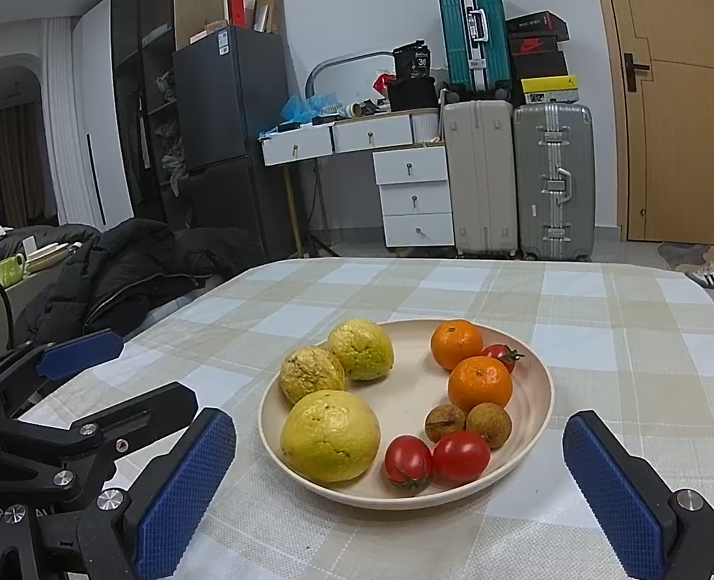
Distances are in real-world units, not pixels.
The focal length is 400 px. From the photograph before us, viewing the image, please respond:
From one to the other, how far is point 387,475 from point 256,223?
2429 mm

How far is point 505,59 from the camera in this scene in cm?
165.3

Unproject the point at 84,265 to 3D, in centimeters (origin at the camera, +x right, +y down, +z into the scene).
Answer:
(-65.6, -6.5, 79.6)

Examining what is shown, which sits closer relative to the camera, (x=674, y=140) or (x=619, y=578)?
(x=619, y=578)

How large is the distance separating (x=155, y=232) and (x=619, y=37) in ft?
8.322

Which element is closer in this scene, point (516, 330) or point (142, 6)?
point (516, 330)

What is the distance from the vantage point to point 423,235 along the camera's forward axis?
87.22 inches

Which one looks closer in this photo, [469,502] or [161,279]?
[469,502]

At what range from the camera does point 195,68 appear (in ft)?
7.287

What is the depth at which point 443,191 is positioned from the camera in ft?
6.749

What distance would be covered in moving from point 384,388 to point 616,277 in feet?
1.231

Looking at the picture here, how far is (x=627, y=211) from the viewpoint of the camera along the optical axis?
203.6cm

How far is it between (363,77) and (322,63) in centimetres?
34.2

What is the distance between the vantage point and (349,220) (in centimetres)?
276.7

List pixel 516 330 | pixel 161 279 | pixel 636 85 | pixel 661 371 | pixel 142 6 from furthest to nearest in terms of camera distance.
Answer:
1. pixel 142 6
2. pixel 636 85
3. pixel 161 279
4. pixel 516 330
5. pixel 661 371

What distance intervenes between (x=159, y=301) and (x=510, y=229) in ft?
5.522

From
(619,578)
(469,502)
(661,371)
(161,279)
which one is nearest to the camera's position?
(619,578)

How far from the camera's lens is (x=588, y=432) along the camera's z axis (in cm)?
8.9

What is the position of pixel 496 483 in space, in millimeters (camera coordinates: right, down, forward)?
(84, 119, 214)

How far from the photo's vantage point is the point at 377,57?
86.67 inches

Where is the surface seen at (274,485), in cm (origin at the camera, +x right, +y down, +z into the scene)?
(-6.0, 13.4, 25.0)

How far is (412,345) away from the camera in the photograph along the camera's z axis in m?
0.375

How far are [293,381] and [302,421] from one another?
7.7 centimetres
